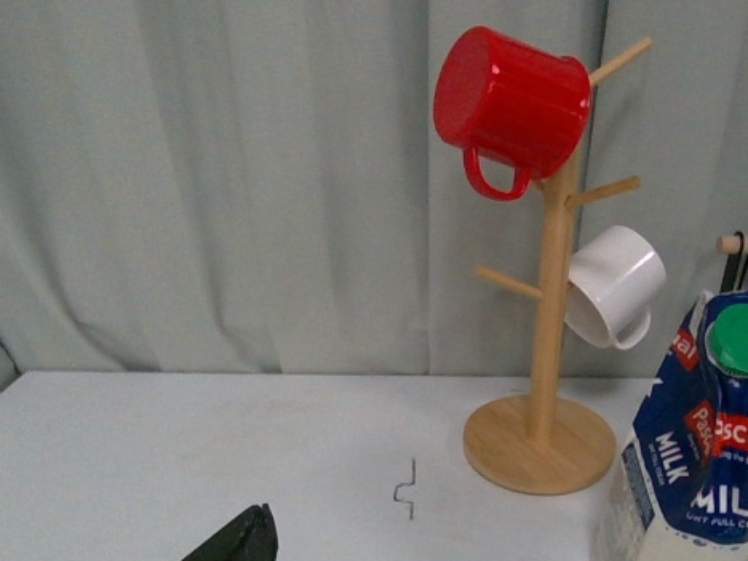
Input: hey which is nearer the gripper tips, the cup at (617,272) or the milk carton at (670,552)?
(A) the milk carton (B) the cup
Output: A
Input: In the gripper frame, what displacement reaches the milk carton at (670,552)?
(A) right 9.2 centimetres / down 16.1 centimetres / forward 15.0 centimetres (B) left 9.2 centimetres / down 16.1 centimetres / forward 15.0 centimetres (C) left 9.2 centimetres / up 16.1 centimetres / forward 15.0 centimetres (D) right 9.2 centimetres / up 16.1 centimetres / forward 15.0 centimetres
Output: A
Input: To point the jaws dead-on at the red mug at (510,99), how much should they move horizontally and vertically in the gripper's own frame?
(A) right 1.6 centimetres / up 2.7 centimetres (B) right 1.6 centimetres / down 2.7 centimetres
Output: A
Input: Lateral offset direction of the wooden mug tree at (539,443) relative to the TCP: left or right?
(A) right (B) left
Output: A
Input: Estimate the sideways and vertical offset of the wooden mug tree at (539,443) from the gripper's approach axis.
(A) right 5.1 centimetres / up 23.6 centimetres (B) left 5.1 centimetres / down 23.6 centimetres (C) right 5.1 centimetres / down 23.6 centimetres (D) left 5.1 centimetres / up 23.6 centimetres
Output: C
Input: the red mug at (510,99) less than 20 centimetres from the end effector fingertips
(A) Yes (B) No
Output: B
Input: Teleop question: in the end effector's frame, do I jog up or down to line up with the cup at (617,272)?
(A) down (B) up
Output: A
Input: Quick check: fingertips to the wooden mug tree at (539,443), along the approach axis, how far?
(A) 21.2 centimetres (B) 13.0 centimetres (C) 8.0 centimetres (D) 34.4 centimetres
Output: D
